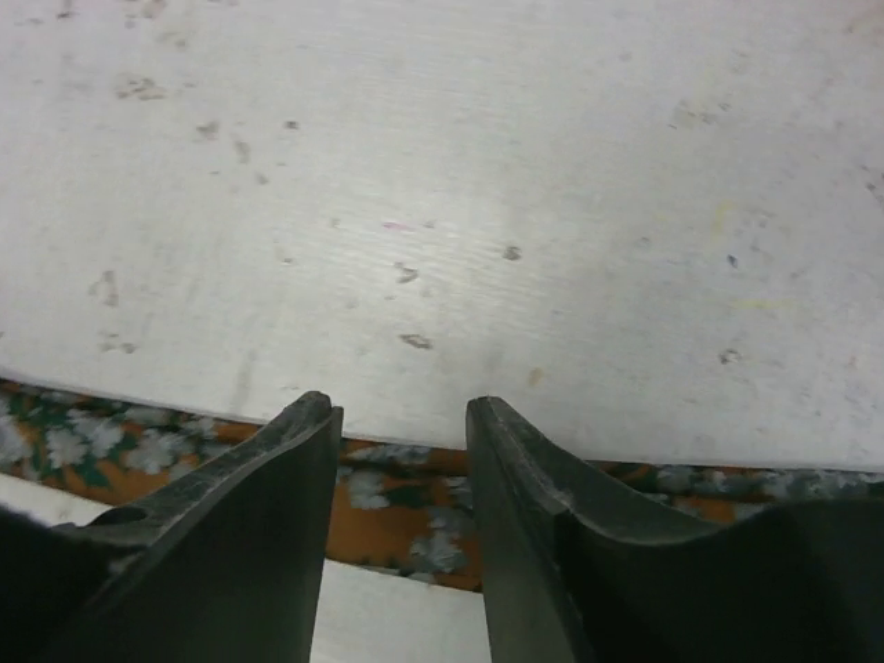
(1) The fabric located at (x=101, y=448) sideways from the fingers: how far? Reply in plain English.
Solution: Best guess: 107 millimetres to the left.
(2) What is the depth gap between the gripper fingertips and the fabric, along the approach direction only? Reply in plain English.
Solution: Around 22 millimetres forward.
